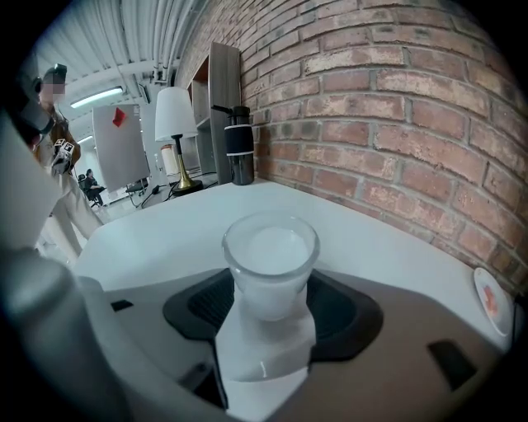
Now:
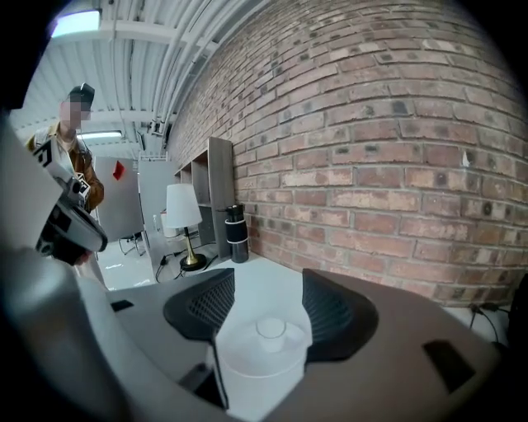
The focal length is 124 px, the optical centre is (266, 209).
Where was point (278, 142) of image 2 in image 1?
[298, 30]
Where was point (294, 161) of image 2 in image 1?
[321, 43]
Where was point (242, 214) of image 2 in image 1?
[247, 119]
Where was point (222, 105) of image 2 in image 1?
[230, 22]
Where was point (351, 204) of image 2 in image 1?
[406, 89]
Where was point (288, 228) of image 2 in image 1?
[311, 130]
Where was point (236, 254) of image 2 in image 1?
[238, 175]
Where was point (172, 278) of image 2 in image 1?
[160, 202]
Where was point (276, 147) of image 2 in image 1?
[296, 35]
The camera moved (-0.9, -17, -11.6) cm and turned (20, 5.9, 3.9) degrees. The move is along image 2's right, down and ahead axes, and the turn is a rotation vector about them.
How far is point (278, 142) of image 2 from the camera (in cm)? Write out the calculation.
Match in image 1: (298, 30)
Lens distortion: too large to triangulate
Estimated depth: about 42.4 cm
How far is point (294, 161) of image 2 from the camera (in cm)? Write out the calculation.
Match in image 1: (321, 43)
Lens distortion: too large to triangulate
Estimated depth: about 39.5 cm
